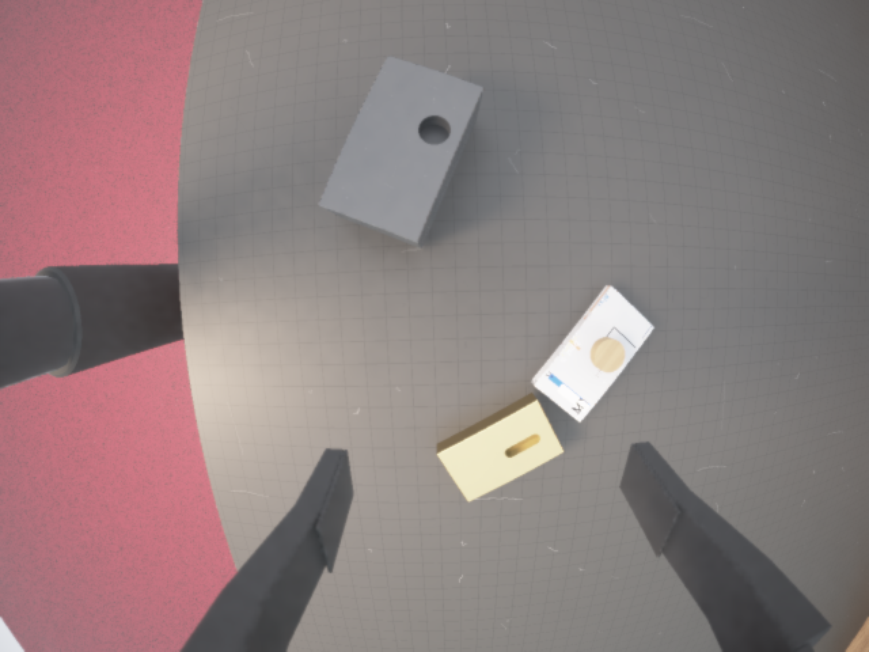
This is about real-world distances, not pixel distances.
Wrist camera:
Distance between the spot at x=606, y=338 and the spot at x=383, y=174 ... 0.150 m
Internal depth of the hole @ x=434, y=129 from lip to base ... 0.013 m
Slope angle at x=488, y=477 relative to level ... 0°
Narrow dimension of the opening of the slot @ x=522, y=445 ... 0.007 m
